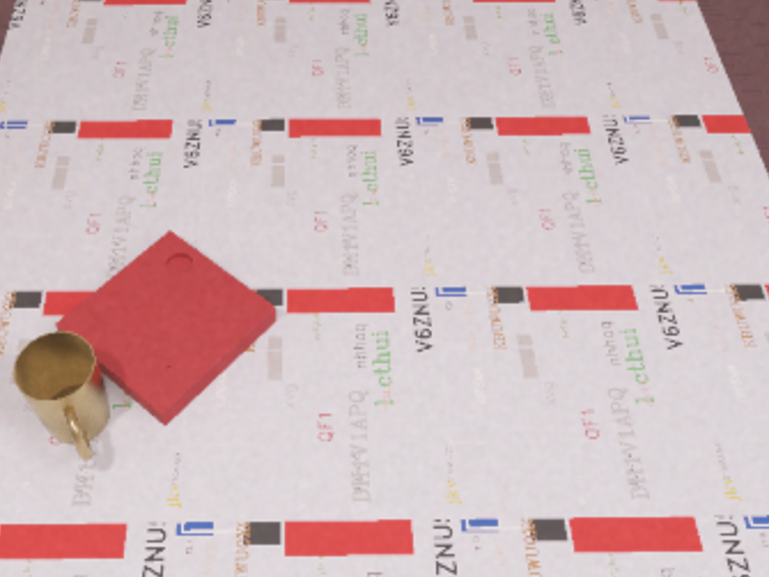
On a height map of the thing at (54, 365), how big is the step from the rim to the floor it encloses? about 4 inches
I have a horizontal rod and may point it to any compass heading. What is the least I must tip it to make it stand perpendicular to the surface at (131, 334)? about 90 deg
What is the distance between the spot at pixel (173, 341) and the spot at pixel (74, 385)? about 4 inches
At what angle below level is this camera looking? about 55 deg
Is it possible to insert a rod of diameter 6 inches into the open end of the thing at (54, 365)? no
